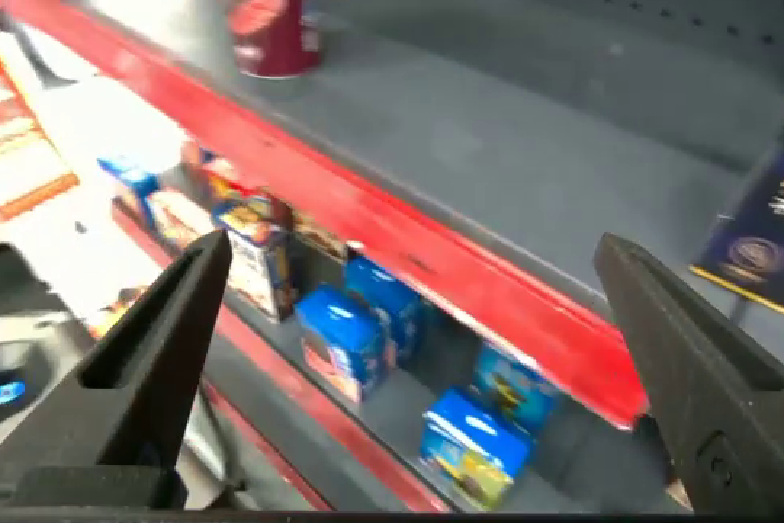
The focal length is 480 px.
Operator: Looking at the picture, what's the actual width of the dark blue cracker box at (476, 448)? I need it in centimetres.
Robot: 9.9 cm
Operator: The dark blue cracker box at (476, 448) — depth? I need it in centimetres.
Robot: 44.3 cm
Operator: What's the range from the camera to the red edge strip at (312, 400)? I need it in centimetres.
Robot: 63.6 cm
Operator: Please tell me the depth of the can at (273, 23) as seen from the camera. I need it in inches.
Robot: 12.7 in
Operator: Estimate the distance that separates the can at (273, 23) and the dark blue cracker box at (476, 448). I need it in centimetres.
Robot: 39.3 cm
